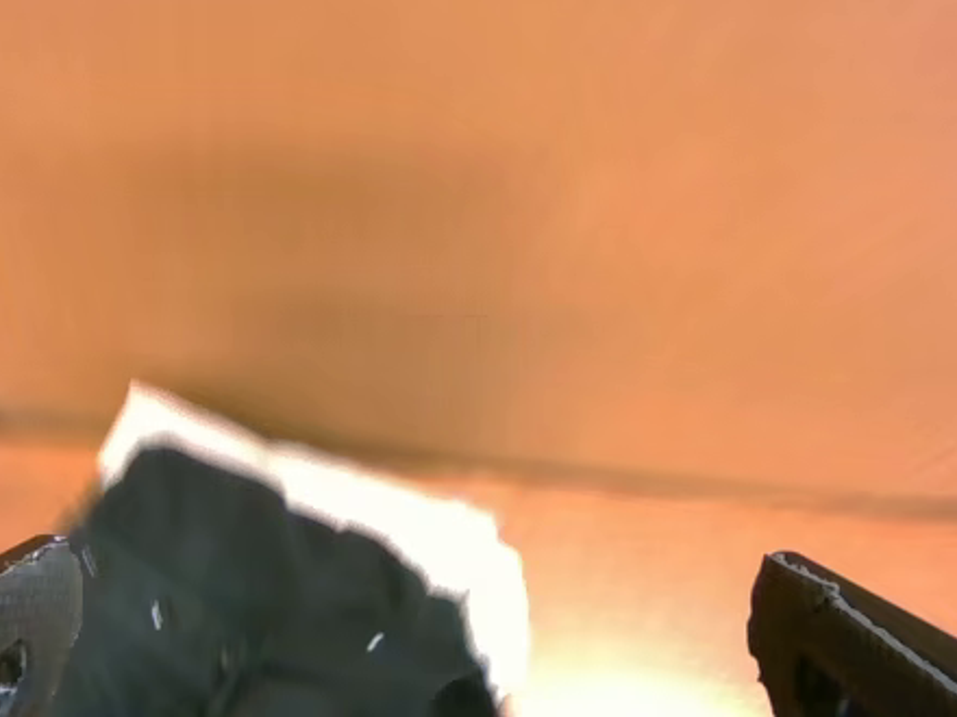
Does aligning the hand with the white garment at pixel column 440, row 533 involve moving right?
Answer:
Yes.
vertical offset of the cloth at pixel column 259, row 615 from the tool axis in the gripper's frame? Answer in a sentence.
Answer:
The up/down offset of the cloth at pixel column 259, row 615 from the tool axis, in gripper coordinates, is 178 millimeters down.
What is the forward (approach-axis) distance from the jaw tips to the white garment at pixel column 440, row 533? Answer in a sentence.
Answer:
In the pointing direction, the distance still to close between the jaws and the white garment at pixel column 440, row 533 is 241 millimeters.
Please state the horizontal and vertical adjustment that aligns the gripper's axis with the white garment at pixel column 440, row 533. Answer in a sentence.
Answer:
In the gripper frame, pointing the fingers straight at the white garment at pixel column 440, row 533 calls for a shift of 11 millimeters right and 211 millimeters down.
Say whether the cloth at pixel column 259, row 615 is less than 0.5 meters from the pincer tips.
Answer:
Yes.
